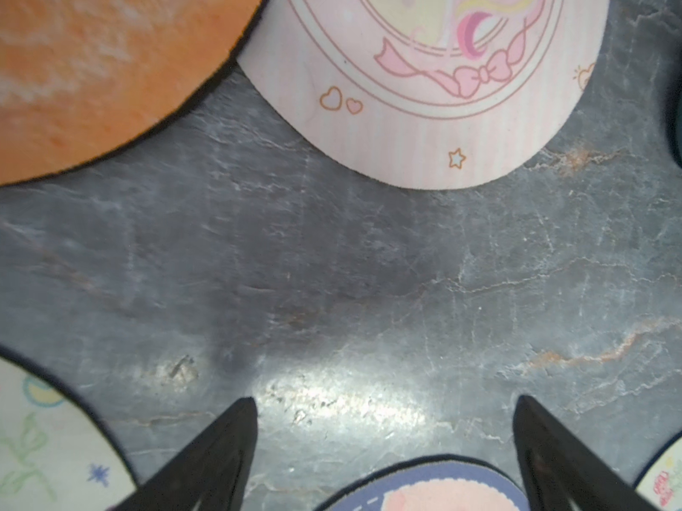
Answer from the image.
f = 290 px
Horizontally, relative to the pink coaster at x=430, y=111, is the orange coaster at x=76, y=88 left or right in the picture?
A: right
B: left
Answer: B: left
Is the bunny coaster at x=430, y=491 past the 5 centimeters mark from the gripper's fingertips when measured in a straight line?
A: No
B: Yes
Answer: B: Yes
which direction in depth does the bunny coaster at x=430, y=491 travel to get to the orange coaster at x=76, y=88: farther from the camera or closer to it?
A: farther
B: closer
Answer: B: closer
To get the bunny coaster at x=430, y=491 onto the pink coaster at x=430, y=111, is the required image direction down or up?
A: down
B: up
Answer: B: up
Assuming the bunny coaster at x=430, y=491 stays put, should the orange coaster at x=76, y=88 be carried down or up in the picture to reach it?
A: down
B: up
Answer: A: down
